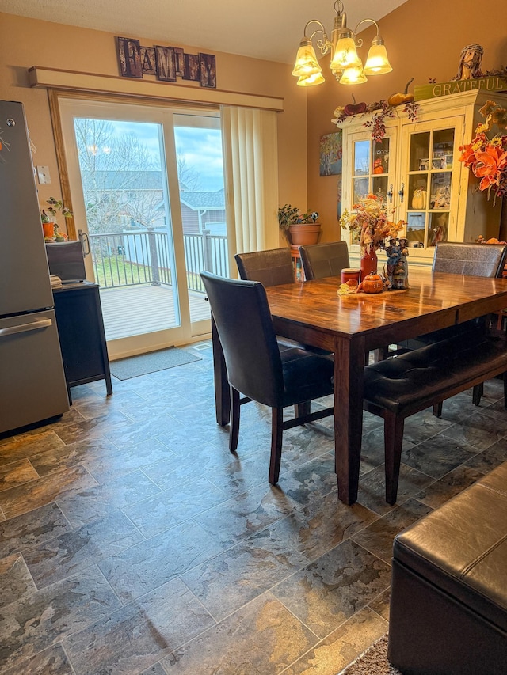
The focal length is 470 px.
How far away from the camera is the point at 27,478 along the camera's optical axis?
2.27m

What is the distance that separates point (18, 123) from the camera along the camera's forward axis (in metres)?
2.37

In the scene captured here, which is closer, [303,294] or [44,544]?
[44,544]

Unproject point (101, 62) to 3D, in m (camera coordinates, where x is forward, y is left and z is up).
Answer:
(3.41, 1.11, 2.02)

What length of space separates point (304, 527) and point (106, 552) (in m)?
0.76

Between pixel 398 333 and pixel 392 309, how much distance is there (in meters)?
0.19

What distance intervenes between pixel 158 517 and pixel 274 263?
1.73m

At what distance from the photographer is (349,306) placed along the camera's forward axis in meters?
2.20

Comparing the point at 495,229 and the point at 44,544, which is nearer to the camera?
the point at 44,544

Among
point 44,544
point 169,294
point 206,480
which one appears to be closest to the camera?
point 44,544

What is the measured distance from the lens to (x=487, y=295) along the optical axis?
2.25 m

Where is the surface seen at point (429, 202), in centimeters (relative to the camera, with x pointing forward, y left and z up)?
(352, -133, 102)

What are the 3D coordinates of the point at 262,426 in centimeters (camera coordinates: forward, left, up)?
(271, -5, -52)

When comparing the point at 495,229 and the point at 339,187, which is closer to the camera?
the point at 495,229

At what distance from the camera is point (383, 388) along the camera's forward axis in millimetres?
1948

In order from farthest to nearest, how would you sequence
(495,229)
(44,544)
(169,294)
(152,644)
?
(169,294) > (495,229) > (44,544) > (152,644)

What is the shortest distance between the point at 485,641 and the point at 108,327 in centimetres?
355

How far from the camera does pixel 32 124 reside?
3223 millimetres

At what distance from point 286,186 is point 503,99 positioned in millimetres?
2067

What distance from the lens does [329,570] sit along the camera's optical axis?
1620 millimetres

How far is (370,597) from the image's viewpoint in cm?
150

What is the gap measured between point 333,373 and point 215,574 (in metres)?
1.01

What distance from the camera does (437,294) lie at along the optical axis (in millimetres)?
2340
